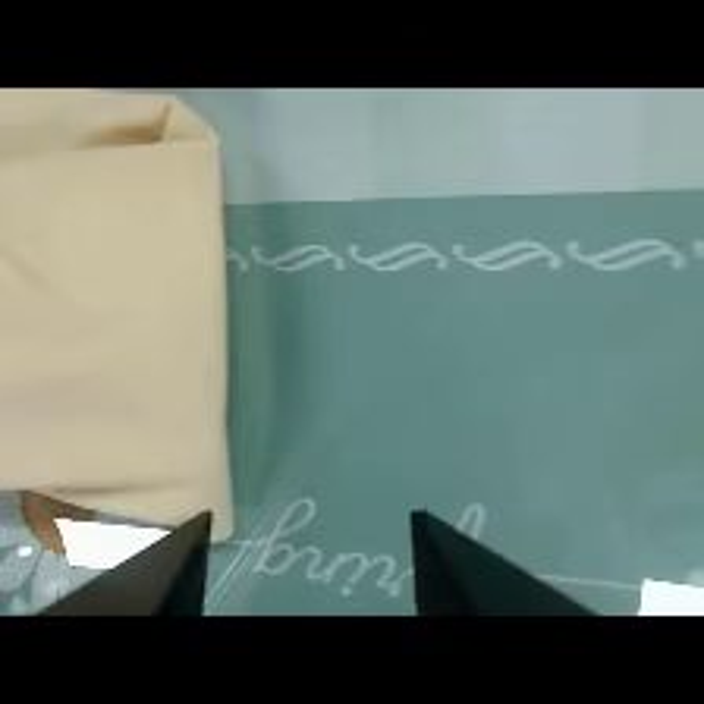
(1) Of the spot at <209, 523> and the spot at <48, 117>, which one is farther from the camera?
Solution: Farther: the spot at <48, 117>
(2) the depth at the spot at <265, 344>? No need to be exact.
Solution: Depth: 28 centimeters.
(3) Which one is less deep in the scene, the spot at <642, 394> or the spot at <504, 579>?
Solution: It looks like the spot at <504, 579> is nearer.
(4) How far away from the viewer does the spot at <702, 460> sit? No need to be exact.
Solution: Looks like 24 centimeters.
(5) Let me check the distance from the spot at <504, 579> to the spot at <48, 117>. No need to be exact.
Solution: About 23 centimeters.
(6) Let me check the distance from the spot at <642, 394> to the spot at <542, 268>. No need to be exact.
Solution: Around 5 centimeters.
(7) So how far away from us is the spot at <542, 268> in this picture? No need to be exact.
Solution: 24 centimeters.
